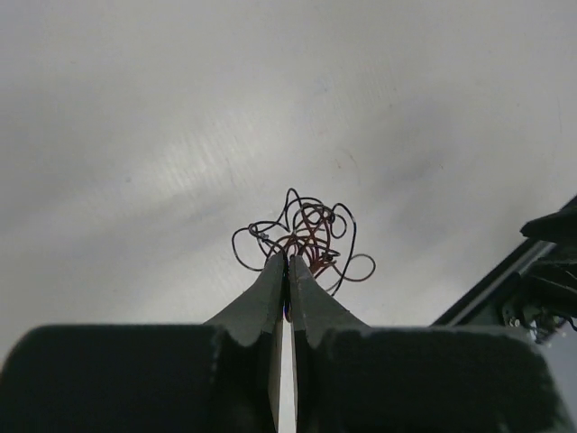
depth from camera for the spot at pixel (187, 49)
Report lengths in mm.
I'd say 261 millimeters.
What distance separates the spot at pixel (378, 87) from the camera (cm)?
It's roughly 34.3 centimeters from the lens.
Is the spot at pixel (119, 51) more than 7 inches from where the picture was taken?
yes
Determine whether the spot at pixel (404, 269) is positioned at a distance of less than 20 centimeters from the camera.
no
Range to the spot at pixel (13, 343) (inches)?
9.3 inches.
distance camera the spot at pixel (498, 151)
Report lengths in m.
The spot at pixel (498, 151) sits about 0.439 meters away.
